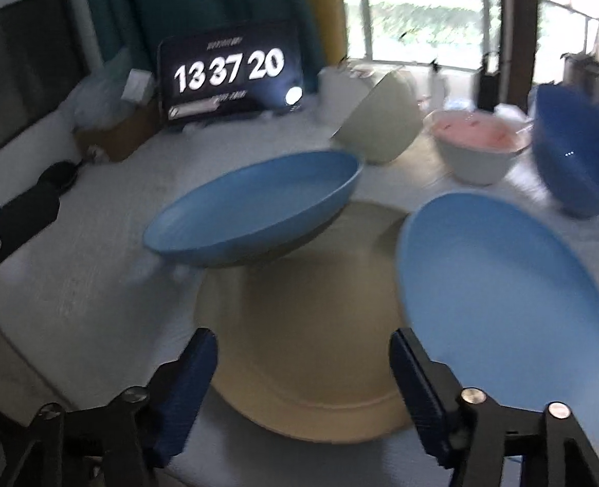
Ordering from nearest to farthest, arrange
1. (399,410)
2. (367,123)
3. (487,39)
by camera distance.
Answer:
1. (399,410)
2. (367,123)
3. (487,39)

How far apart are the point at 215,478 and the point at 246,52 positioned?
55.7cm

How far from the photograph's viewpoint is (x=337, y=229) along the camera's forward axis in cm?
26.9

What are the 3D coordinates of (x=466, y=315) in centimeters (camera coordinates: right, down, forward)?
(10.3, 4.4, 17.2)

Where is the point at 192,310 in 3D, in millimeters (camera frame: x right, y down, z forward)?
(-85, 53, 238)

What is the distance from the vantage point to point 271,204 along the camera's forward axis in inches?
11.89

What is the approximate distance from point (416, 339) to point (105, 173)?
1.688 feet

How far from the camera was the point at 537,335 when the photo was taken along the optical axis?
6.53 inches

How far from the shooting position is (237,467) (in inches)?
5.90

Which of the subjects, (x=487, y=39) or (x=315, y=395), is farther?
(x=487, y=39)

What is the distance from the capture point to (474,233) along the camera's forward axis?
20.1cm

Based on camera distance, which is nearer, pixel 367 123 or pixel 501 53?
pixel 367 123

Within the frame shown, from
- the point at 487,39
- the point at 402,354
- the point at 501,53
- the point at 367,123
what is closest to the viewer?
the point at 402,354

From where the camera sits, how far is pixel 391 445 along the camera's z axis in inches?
5.92

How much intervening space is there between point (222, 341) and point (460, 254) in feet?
0.562

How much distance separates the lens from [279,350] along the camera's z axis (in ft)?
0.676

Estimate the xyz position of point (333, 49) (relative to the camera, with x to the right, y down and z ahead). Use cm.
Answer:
(5.8, -33.7, 47.3)

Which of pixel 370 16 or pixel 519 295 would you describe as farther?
pixel 370 16

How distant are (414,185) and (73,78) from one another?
62.4cm

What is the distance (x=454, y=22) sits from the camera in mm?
1430

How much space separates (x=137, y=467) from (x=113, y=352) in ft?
0.678

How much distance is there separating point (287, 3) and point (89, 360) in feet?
1.834

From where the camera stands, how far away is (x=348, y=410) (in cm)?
16.6
